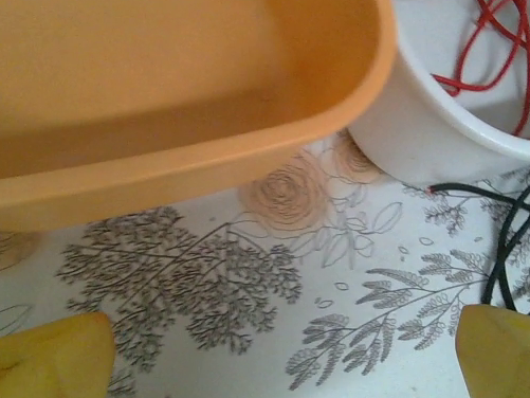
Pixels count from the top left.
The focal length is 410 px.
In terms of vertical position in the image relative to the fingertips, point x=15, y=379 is further down.
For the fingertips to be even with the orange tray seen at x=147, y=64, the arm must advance 107mm.
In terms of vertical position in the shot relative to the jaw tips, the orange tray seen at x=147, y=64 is further up.
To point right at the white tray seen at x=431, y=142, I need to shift 53mm right and 20mm up.
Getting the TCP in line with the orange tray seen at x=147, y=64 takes 57mm left and 40mm up.
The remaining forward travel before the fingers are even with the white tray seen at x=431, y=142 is 68mm.
